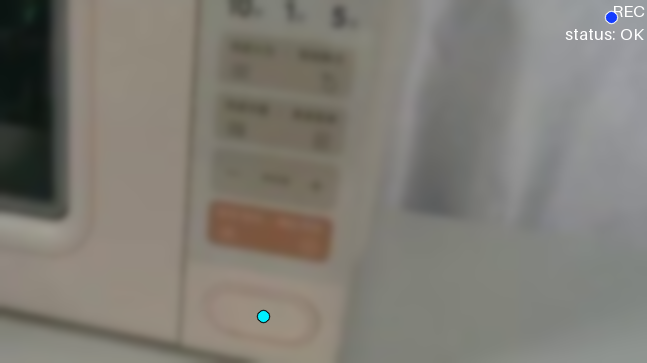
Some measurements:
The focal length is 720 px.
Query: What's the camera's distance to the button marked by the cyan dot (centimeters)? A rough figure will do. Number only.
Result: 36
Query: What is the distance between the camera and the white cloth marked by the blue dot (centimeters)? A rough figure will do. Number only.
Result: 59
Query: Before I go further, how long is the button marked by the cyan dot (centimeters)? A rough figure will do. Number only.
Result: 6
